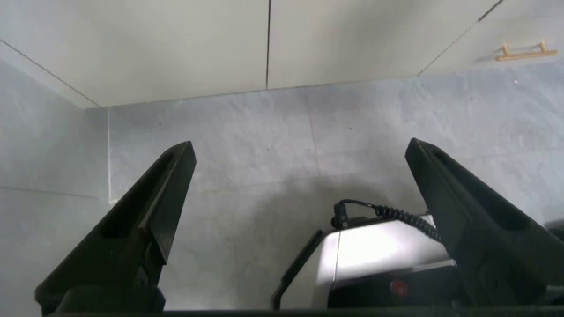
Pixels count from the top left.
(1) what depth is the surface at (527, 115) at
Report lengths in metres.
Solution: 0.873
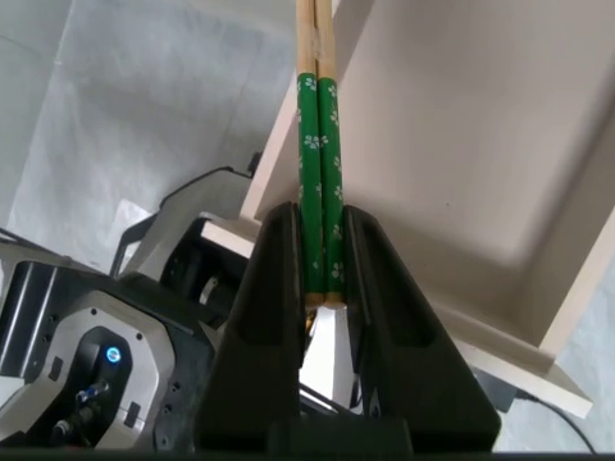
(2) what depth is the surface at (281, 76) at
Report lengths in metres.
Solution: 0.997
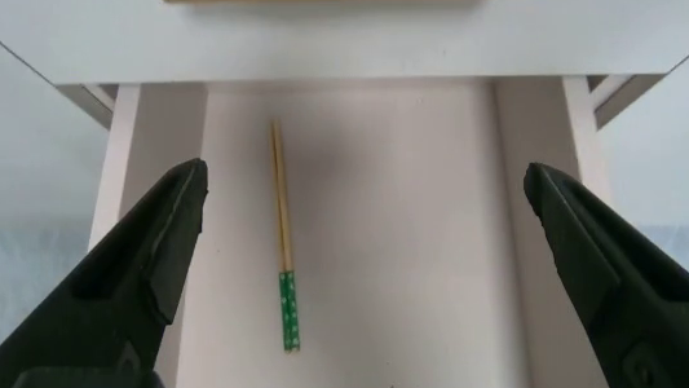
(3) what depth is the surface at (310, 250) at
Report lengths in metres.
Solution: 0.444
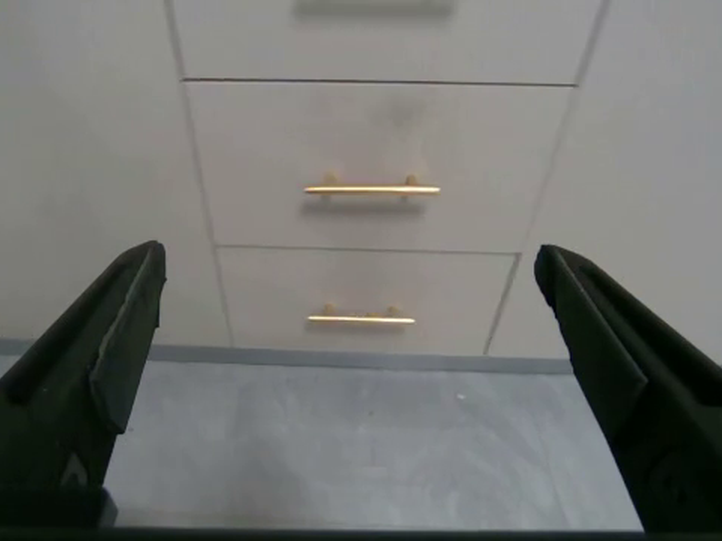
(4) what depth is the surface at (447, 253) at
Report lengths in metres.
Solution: 0.650
